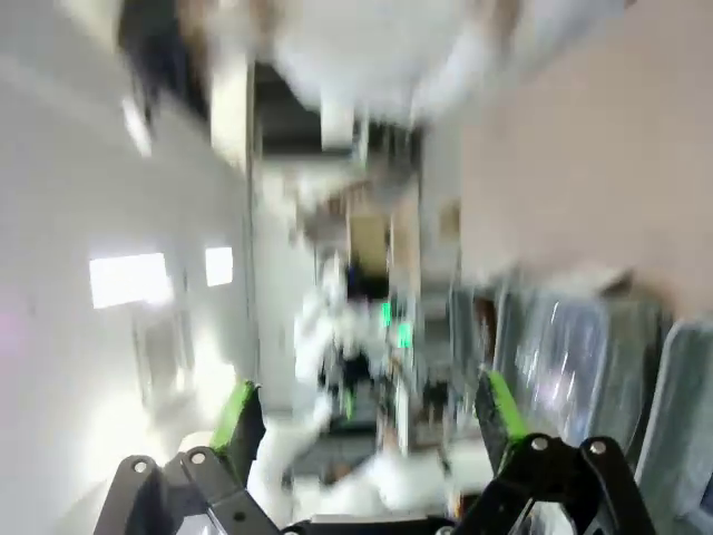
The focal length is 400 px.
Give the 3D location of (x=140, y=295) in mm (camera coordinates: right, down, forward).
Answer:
(-1455, 143, 2451)

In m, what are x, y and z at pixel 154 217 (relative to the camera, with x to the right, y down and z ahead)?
(-1.483, -0.416, 2.681)

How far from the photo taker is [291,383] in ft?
17.854

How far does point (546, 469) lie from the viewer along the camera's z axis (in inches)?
3.33

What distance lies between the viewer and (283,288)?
5.243 meters

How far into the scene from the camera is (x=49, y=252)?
1.561 meters

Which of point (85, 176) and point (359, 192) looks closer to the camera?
point (85, 176)

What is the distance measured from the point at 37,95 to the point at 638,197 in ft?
7.377

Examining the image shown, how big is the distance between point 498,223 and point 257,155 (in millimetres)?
4769

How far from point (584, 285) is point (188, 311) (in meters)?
3.262

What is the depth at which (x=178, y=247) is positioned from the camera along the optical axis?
3061 mm

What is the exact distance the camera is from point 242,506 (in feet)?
0.248

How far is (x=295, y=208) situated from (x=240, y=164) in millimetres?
932

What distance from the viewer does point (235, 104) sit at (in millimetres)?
4746

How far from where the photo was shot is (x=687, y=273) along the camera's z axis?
0.988ft

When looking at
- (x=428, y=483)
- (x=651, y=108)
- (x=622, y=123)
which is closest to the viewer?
(x=651, y=108)

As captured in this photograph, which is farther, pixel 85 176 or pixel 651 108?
pixel 85 176

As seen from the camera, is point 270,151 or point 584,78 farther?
point 270,151

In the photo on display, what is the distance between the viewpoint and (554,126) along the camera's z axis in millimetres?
539

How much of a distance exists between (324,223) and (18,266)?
3.380 meters

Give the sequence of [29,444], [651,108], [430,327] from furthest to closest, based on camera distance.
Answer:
[430,327]
[29,444]
[651,108]

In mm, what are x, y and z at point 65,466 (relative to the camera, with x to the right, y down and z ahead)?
(-1439, 947, 1450)

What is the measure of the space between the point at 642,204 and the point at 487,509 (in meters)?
0.434
